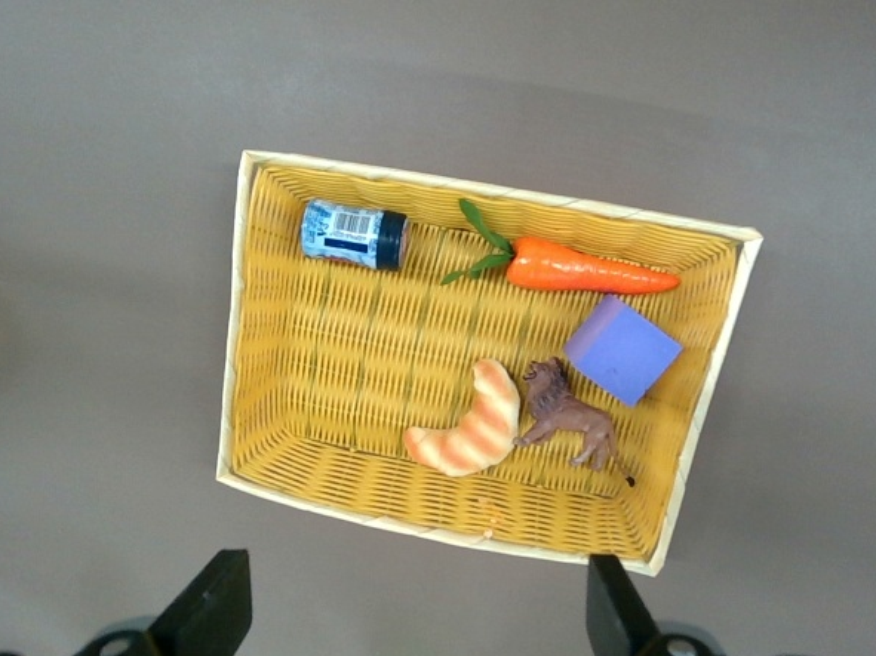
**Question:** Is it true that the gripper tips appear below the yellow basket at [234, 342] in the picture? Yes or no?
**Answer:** yes

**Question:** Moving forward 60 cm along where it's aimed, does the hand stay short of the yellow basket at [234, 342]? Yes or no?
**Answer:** no

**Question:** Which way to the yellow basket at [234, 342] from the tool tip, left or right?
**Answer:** left

